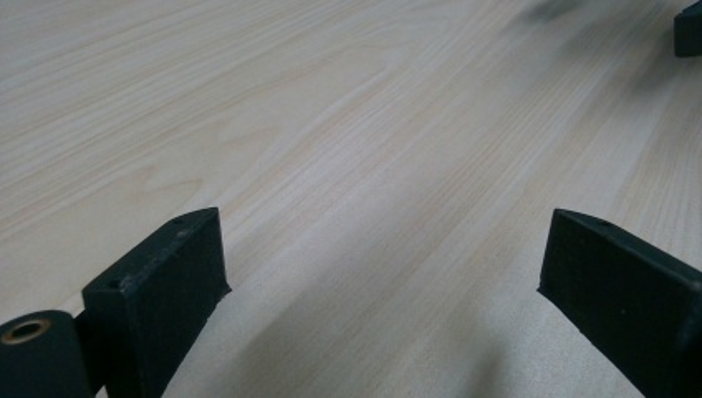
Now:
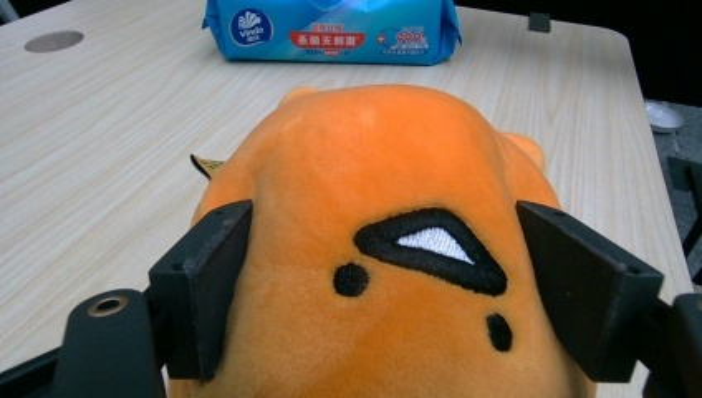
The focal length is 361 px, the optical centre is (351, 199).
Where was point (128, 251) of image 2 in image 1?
[252, 101]
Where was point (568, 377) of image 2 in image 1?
out of view
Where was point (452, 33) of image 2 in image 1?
out of view
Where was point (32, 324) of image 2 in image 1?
[161, 140]
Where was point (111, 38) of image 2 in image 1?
out of view
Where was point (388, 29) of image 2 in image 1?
out of view
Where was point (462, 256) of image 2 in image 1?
out of view
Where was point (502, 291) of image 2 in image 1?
out of view
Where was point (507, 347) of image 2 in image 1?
out of view
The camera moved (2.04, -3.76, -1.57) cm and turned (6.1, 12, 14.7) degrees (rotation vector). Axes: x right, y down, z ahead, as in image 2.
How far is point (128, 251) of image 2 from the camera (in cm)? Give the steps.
In image 1: (252, 101)
Lens distortion: small
With the camera's turn undone = (252, 101) rotated by (-6.1, -12, -14.7) degrees = (149, 174)
Disparity in y = 174 − 251 = -77 px
Pixels from centre = 174 − 199 = -25 px
Depth = (focal length × move down − pixels from centre × move ahead) ÷ disparity = (361 × (-3.76) − (-25) × (-1.57)) ÷ (-77) = (-1357.36 − 39.25) ÷ (-77) = -1396.61 ÷ (-77) = 18.1 cm
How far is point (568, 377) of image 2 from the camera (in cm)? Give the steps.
In image 1: out of view, so can't triangulate
Depth ≈ 7.4 cm
